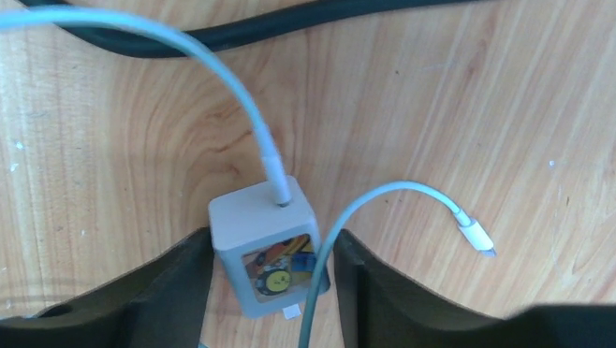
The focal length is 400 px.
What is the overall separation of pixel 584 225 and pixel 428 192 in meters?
0.099

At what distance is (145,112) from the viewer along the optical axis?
0.124 meters

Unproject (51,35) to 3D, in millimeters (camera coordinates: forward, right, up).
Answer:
(107, -71, 38)

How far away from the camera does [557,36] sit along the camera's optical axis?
0.152 metres

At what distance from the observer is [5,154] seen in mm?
117

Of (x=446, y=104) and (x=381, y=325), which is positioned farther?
(x=446, y=104)

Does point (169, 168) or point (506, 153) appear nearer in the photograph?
point (169, 168)

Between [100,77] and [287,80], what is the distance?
0.186 feet

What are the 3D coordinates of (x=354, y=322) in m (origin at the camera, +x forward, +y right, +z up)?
(0.098, 0.011, -0.036)

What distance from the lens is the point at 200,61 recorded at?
4.73 inches

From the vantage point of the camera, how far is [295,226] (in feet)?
0.393

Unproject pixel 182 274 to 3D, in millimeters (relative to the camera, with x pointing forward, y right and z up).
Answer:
(101, -32, -26)

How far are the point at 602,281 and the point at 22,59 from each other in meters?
0.292

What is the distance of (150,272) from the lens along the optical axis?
9.5cm

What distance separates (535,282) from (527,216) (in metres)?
0.049

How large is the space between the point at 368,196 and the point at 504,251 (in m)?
0.088

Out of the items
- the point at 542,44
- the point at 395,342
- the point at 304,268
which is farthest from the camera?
the point at 542,44

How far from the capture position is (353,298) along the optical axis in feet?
0.320

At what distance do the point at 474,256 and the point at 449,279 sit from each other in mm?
16

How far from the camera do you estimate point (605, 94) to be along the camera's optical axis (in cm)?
17.1

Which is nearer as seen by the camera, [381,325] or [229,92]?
[381,325]

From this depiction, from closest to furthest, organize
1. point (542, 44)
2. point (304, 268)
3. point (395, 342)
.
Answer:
1. point (395, 342)
2. point (304, 268)
3. point (542, 44)

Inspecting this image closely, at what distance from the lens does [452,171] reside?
0.168 meters
